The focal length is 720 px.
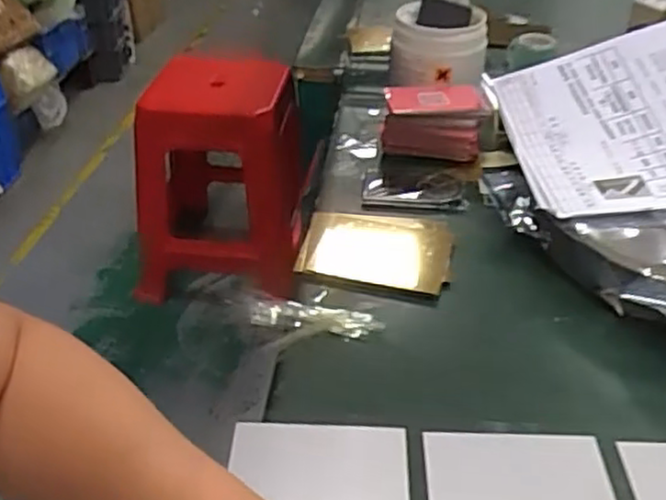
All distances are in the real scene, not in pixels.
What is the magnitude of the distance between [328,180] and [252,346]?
980 millimetres

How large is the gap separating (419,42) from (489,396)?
0.385 m

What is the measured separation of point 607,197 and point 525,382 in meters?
0.175

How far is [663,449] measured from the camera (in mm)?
409

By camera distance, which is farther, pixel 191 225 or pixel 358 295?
pixel 191 225

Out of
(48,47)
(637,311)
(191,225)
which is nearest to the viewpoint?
(637,311)

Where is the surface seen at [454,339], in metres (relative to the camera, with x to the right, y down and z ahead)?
(0.082, 0.060, 0.482)

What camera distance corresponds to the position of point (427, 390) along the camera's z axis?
1.449ft

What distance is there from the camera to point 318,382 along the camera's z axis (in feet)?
1.476

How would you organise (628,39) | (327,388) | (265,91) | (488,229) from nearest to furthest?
(327,388)
(488,229)
(628,39)
(265,91)

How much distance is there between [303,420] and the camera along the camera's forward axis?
424 mm

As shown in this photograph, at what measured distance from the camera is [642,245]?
495 mm

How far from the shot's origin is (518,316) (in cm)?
50.1

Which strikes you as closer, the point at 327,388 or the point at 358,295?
the point at 327,388

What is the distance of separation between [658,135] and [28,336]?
0.485 metres

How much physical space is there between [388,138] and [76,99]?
6.926 feet

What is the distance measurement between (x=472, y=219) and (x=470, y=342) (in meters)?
0.146

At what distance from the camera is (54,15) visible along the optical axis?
2337 millimetres

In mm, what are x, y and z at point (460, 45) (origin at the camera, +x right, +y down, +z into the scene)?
(121, -193, 678)

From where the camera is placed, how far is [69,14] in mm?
2312

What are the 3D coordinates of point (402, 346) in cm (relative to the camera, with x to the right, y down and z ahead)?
(4.6, 6.4, 47.6)

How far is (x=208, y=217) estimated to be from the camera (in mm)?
1903

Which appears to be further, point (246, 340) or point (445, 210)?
point (246, 340)
